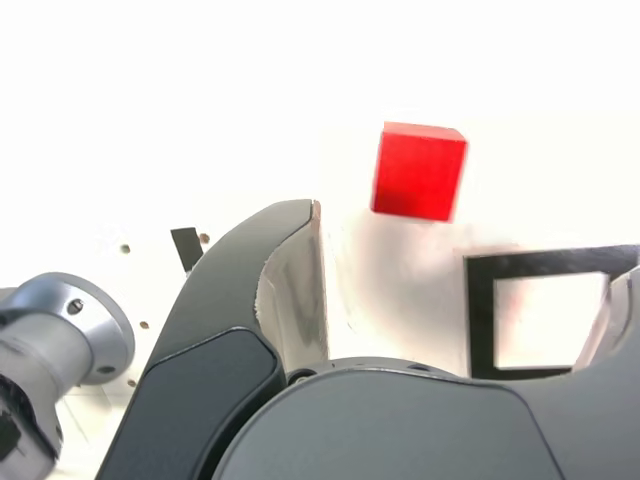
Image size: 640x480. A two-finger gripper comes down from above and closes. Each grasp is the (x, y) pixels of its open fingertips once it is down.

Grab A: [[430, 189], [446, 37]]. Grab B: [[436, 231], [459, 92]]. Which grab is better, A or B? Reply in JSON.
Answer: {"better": "B", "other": "finger_hits_object"}

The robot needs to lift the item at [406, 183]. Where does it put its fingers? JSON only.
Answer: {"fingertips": [[355, 160], [470, 169]]}

